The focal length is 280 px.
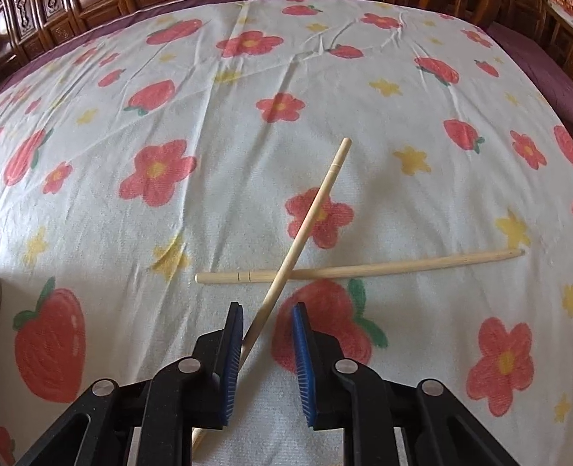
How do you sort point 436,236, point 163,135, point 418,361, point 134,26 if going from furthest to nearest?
1. point 134,26
2. point 163,135
3. point 436,236
4. point 418,361

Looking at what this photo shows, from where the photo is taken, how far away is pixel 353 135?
179mm

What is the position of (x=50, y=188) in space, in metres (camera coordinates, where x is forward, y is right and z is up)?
(0.177, -0.199, 0.041)

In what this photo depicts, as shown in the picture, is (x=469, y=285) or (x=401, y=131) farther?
(x=401, y=131)

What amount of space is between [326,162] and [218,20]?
0.956ft

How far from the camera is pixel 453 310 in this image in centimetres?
12.5

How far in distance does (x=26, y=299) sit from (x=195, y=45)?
11.77 inches

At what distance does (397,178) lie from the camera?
6.36 inches

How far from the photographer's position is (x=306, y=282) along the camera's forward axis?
136 mm

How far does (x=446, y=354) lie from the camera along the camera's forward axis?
116 mm

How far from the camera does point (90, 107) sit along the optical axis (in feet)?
0.73

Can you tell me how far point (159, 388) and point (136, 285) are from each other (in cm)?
9.1

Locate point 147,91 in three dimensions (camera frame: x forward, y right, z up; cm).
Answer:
(22.0, -12.8, 13.5)

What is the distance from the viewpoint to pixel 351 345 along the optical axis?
122 millimetres

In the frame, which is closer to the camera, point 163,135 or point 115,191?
point 115,191

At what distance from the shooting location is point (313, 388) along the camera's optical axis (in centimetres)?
7.2

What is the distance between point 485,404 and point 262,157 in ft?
0.64

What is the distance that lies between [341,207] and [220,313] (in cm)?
8.5

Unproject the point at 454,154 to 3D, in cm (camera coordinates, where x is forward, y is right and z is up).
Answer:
(17.0, 12.0, 5.6)

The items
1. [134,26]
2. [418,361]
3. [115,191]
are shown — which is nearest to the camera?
[418,361]

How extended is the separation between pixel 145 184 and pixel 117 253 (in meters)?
0.05

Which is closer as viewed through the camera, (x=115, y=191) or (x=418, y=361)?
(x=418, y=361)

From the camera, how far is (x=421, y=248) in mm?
141
